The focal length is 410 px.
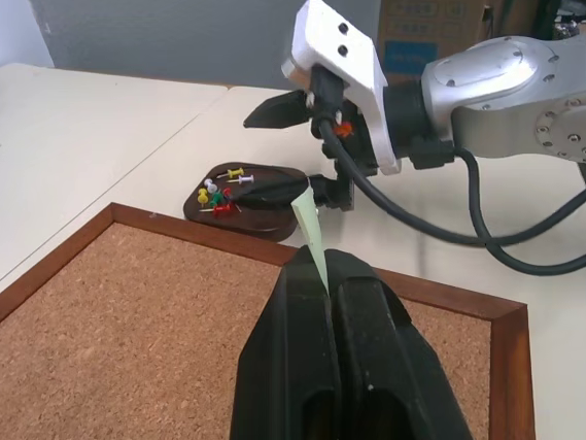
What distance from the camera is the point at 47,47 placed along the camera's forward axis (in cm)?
80.0

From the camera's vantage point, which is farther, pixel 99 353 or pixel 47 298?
pixel 47 298

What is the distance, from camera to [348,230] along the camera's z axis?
29.7 centimetres

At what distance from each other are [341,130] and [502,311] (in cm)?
13.7

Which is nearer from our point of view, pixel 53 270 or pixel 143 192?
pixel 53 270

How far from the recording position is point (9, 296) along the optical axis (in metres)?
0.24

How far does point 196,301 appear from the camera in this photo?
0.777 ft

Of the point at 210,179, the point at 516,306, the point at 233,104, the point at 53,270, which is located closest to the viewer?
the point at 516,306

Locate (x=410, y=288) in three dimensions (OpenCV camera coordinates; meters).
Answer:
(0.069, 0.040, 0.238)

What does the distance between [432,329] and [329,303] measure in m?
0.17

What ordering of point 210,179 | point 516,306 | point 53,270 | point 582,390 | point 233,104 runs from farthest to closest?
point 233,104
point 210,179
point 53,270
point 516,306
point 582,390

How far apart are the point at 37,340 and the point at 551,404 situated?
26.7cm

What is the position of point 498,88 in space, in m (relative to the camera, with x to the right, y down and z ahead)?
(0.110, -0.070, 0.216)

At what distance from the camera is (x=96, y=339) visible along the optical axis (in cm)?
21.7

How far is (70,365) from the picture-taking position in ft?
0.67

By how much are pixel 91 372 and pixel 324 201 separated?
0.556 ft

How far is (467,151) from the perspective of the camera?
24.1cm

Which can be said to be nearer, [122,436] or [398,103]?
[122,436]

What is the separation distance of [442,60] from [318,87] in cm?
8.4

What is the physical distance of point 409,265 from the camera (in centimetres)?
26.7

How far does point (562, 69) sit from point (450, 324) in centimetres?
14.4

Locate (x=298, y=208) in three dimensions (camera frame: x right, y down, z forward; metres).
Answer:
(0.001, -0.002, 0.091)

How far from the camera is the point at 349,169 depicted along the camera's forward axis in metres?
0.21
